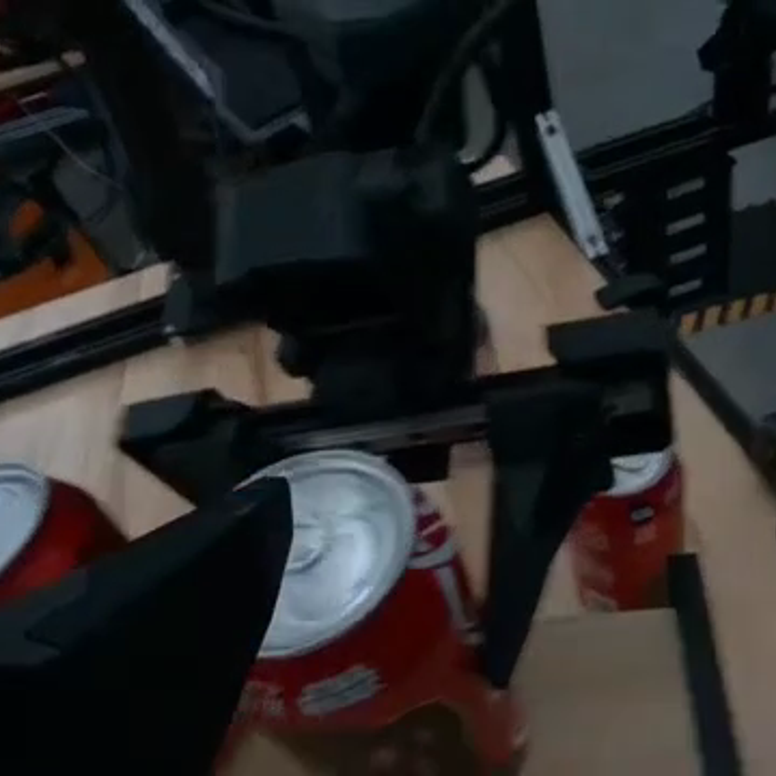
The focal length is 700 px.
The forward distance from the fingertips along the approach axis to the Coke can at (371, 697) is 2.1 cm.
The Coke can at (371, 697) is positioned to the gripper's left.
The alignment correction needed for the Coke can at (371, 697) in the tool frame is 3.3 cm to the left and 5.6 cm down.
